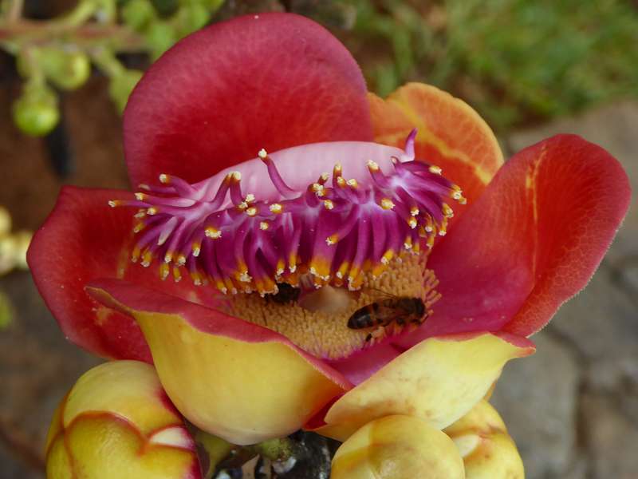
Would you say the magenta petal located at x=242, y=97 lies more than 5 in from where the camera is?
Yes
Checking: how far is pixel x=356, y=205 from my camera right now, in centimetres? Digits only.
19.4
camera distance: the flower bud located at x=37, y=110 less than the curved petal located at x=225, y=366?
No
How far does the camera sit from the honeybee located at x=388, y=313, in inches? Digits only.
8.0
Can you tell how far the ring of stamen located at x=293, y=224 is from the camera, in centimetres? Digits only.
19.5
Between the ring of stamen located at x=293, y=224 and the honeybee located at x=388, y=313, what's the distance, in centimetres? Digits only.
2.3
